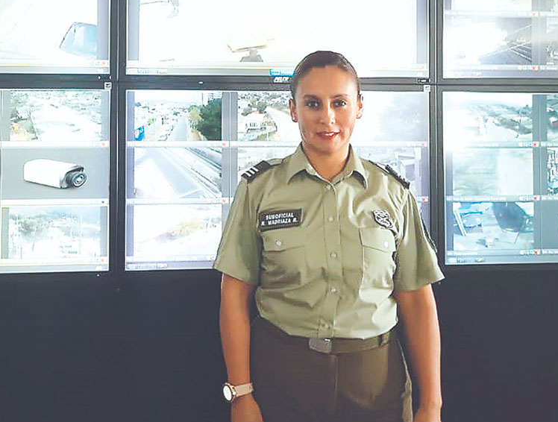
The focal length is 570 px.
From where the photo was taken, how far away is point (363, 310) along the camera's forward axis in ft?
4.79

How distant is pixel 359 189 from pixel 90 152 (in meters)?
1.06

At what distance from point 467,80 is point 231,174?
964 millimetres

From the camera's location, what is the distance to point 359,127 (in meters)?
2.14

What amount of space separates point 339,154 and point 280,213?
23 centimetres

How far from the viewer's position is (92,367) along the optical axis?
2127 mm

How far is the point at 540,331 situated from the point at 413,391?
0.59 meters

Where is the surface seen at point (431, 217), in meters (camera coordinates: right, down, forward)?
(0.58, 0.02, 2.14)

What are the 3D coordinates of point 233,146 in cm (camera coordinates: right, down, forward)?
(-17, -24, 211)

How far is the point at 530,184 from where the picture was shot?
7.20 feet

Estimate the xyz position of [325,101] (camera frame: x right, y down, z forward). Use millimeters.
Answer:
(119, -280, 1449)

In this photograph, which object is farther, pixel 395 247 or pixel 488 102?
pixel 488 102

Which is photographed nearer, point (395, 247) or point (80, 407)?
point (395, 247)

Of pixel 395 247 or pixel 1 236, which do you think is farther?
pixel 1 236

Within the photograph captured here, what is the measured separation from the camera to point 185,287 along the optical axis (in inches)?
84.7

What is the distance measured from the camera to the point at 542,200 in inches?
86.4

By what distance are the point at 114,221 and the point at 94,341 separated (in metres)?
0.46

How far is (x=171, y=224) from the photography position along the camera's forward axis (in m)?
2.10

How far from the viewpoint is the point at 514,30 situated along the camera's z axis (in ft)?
7.11

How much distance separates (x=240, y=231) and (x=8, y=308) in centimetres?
111

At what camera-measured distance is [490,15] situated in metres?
2.16
